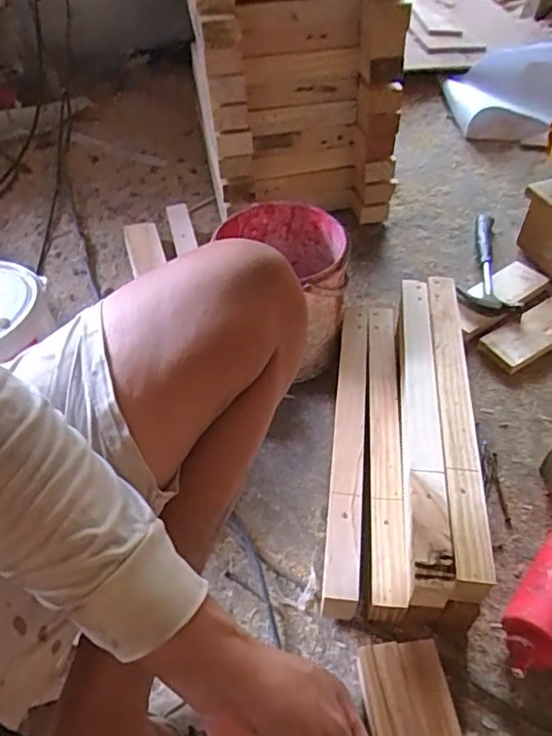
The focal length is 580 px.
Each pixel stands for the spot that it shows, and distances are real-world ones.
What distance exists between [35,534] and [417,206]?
0.989 metres

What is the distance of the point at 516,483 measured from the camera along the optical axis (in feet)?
2.417

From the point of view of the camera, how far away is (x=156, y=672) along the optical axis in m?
0.361

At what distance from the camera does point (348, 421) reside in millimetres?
728

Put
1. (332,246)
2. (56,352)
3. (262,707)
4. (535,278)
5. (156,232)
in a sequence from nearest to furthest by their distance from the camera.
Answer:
(262,707), (56,352), (332,246), (535,278), (156,232)

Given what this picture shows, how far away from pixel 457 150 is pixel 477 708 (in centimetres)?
106.0

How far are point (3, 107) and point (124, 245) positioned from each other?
0.628 m

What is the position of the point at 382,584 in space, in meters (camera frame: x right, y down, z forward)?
(0.111, 0.224, 0.602)

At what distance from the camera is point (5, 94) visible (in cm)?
140.0

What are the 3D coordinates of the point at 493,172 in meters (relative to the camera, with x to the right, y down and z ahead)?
(0.440, -0.396, 1.180)

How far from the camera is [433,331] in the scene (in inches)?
30.11

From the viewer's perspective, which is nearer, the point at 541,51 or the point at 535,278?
the point at 535,278

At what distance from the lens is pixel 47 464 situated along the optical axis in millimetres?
349

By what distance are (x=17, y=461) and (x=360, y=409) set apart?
47.8 centimetres

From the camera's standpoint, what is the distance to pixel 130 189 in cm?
119.7

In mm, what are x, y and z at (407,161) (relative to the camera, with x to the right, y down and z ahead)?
(273, -430, 1212)

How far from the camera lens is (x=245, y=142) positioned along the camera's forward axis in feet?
3.055

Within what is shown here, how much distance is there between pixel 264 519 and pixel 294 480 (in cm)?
6.7

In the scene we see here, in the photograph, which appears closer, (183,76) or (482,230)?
(482,230)

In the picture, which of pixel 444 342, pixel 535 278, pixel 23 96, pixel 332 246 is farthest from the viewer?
pixel 23 96

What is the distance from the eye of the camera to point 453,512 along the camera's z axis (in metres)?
0.592

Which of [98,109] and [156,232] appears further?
[98,109]

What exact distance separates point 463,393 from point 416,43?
3.430 ft
